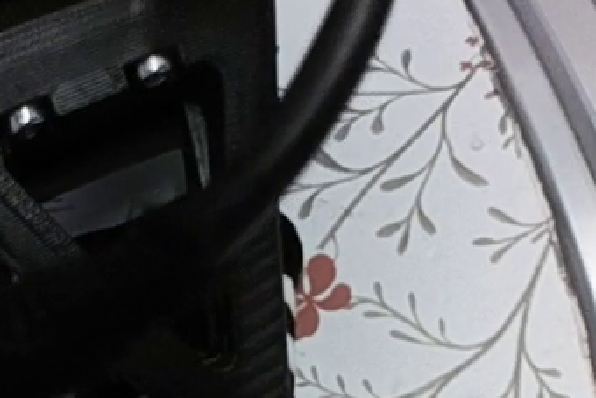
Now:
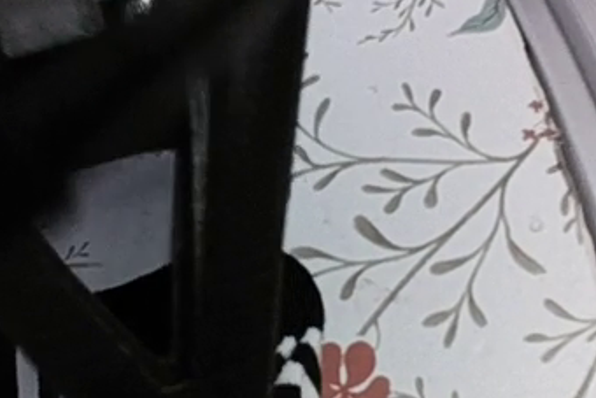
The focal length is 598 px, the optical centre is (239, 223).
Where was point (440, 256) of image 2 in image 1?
[389, 175]
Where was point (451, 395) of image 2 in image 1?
[408, 296]
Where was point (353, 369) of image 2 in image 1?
[315, 279]
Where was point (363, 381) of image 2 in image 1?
[326, 289]
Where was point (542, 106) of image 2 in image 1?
[477, 40]
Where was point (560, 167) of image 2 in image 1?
[496, 93]
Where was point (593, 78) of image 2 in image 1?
[525, 14]
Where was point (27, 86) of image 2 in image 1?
moved
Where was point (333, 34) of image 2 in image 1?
out of view
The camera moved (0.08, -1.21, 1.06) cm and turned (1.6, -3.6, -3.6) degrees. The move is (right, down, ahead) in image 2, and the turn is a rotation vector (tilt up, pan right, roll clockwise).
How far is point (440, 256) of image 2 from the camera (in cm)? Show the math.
Same point in image 1: (389, 175)
Lens distortion: too large to triangulate
Depth by eye ≈ 12.3 cm
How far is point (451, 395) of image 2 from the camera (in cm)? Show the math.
Same point in image 1: (408, 296)
Lens distortion: too large to triangulate
Depth by eye ≈ 10.6 cm
